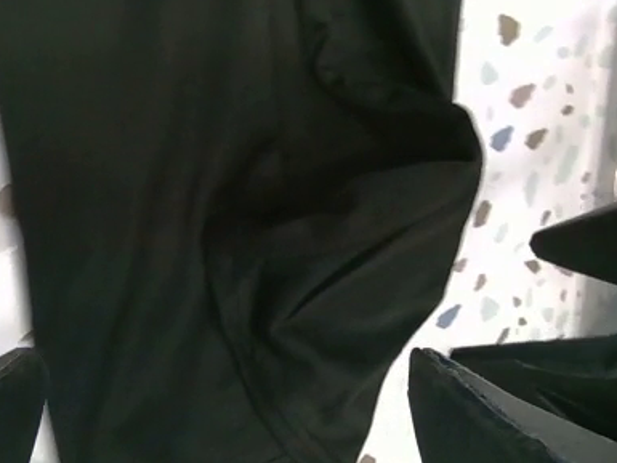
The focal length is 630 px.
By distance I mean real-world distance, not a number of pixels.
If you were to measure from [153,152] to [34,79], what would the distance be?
48mm

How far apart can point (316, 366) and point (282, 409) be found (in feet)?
0.09

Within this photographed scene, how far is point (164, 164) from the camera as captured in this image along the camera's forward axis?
228mm

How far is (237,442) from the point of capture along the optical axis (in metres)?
0.28

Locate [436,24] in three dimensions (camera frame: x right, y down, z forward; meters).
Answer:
(0.058, -0.094, 0.295)

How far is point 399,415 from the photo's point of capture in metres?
0.35

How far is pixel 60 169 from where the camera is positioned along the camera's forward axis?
0.674 feet

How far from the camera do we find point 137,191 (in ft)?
0.73

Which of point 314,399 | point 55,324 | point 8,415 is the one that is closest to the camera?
point 8,415

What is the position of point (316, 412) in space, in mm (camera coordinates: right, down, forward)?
(4, 87, 298)

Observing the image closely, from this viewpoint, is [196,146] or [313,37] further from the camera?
[313,37]

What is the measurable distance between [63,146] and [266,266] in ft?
0.28

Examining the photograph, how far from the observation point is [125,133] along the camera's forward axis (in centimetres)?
21.6

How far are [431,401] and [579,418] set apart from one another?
0.327 ft

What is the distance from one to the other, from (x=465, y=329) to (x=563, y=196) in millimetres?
108

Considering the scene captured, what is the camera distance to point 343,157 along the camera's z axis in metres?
0.28

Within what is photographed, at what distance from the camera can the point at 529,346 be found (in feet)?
0.71

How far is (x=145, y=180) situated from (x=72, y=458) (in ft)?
0.36

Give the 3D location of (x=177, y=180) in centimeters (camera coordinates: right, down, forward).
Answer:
(-4.9, -1.9, 23.2)

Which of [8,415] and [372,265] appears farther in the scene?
[372,265]

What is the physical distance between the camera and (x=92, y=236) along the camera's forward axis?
0.712 ft

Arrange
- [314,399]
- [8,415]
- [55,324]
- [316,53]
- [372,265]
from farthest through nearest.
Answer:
[314,399] > [316,53] > [372,265] > [55,324] > [8,415]
